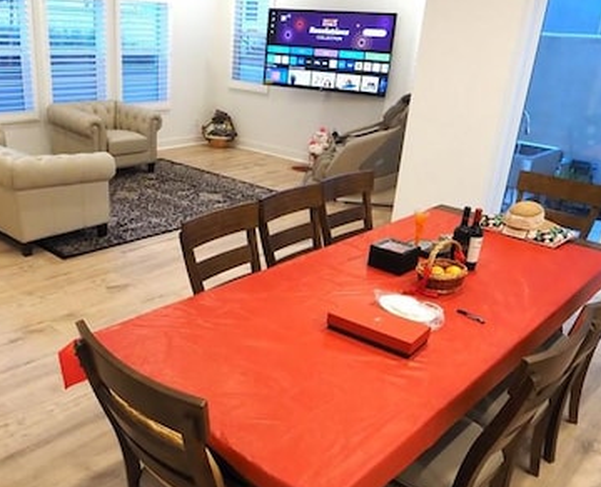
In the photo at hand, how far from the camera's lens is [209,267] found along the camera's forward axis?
6.83 feet

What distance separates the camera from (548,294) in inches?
79.5

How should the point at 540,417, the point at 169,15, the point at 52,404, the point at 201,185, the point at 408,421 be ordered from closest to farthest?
the point at 408,421 < the point at 540,417 < the point at 52,404 < the point at 201,185 < the point at 169,15

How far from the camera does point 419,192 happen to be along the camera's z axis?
14.3 feet

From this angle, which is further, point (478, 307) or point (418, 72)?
point (418, 72)

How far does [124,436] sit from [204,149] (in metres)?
6.41

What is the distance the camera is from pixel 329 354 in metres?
1.57

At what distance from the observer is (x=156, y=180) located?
19.4ft

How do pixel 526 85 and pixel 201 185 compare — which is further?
pixel 201 185

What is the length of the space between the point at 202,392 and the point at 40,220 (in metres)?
3.00

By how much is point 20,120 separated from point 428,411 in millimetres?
6027

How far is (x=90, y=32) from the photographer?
20.9 feet

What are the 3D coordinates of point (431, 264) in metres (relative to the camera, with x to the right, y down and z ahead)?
(0.48, 0.07, 1.96)

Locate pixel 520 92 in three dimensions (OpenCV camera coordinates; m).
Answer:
(1.61, -1.10, 3.86)

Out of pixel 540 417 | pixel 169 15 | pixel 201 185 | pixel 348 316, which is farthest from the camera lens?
pixel 169 15

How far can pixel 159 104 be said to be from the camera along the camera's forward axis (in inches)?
287

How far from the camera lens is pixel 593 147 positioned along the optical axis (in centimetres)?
387

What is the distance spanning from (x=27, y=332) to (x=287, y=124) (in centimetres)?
478

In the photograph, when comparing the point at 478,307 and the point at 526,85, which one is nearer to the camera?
the point at 478,307

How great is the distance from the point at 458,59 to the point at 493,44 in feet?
0.91

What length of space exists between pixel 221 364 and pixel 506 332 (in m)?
0.91

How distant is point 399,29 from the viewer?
584 centimetres

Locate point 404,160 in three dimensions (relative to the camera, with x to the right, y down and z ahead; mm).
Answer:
(857, -677, 4364)
